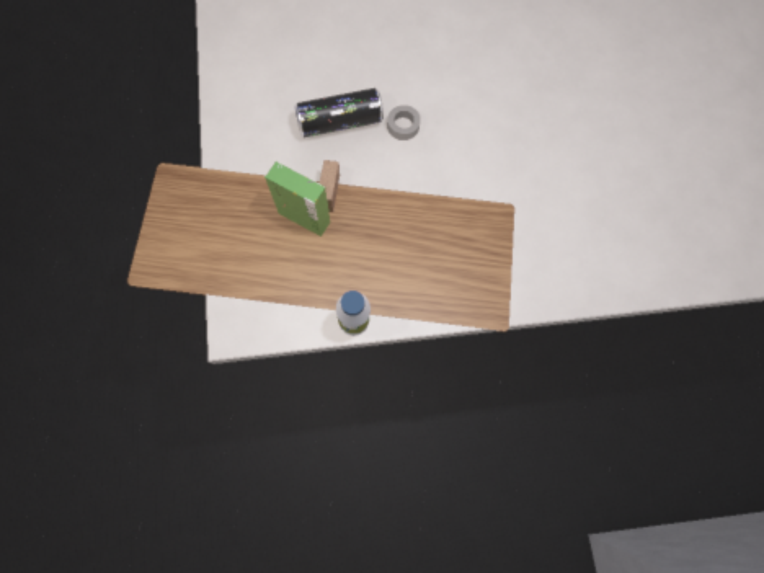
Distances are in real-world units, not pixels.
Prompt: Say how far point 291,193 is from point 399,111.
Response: 26.0 cm.

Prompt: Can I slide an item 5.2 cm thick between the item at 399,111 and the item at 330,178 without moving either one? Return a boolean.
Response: True

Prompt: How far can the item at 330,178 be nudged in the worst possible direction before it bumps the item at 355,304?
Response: 15.1 cm.

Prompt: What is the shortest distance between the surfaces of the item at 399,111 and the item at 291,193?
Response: 17.9 cm.

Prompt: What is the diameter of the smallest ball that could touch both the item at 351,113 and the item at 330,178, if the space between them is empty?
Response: 5.9 cm.

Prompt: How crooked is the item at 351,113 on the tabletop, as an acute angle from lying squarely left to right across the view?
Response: 14 degrees.

